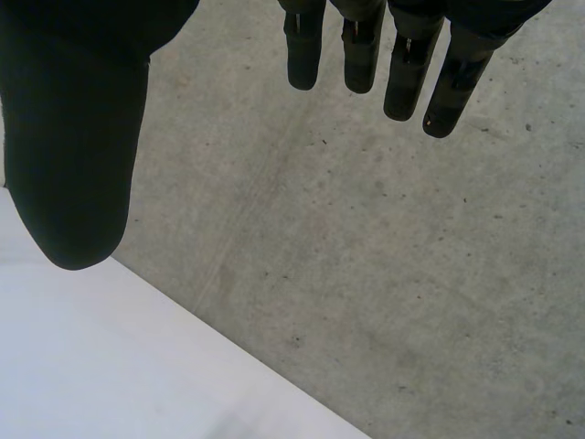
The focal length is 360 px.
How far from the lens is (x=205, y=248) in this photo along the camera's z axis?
73.1 centimetres

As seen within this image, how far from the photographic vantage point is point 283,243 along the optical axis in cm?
68.9

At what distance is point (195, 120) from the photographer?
740mm

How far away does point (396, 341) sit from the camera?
2.079 feet

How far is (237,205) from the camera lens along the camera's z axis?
714 millimetres

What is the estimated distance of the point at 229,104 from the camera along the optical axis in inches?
28.35

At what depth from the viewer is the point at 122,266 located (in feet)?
2.533

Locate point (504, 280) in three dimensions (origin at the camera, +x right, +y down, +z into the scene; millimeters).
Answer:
(355, 105, 591)

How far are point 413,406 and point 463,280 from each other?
238 mm

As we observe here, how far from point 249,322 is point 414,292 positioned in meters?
0.316

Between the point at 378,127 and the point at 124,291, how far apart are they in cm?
57.1

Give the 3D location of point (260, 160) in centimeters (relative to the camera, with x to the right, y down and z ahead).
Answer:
(-5.7, -10.9, 70.3)

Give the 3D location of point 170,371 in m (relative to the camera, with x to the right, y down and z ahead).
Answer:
(-0.184, 0.240, 0.553)

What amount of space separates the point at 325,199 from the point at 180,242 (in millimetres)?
315

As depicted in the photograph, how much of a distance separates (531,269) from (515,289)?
0.041 metres

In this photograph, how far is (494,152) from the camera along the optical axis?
0.596m

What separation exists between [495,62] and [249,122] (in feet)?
1.458

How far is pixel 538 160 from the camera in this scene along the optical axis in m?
0.579
